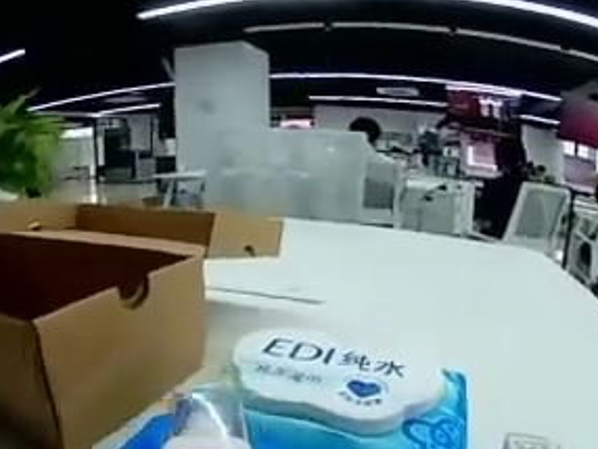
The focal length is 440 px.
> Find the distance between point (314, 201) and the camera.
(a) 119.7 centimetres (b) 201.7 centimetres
a
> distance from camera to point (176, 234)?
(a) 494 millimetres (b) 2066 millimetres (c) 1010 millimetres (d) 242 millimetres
a
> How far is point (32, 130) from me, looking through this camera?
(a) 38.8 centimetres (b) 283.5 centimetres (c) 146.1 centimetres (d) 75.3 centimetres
d
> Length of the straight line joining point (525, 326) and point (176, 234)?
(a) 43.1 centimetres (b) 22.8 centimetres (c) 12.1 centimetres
a
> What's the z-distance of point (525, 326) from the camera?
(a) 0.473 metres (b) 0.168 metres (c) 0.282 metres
a
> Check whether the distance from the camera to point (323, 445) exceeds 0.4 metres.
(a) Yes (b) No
b
